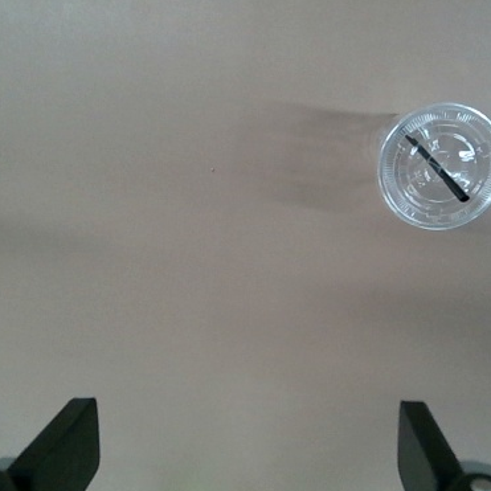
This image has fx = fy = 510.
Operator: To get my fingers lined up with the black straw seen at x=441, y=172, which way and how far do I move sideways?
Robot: 12.6 centimeters right.
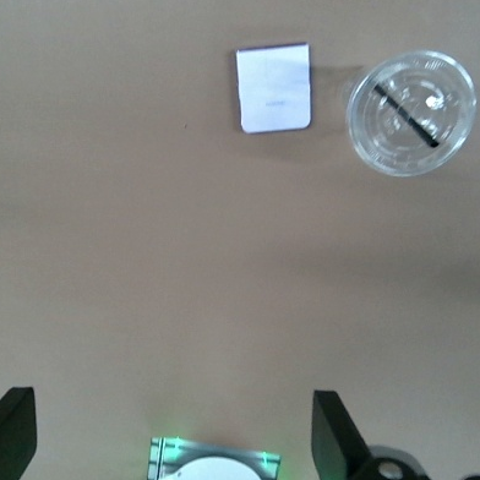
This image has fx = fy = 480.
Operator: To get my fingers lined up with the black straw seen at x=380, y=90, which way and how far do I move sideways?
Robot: 14.6 centimeters right.
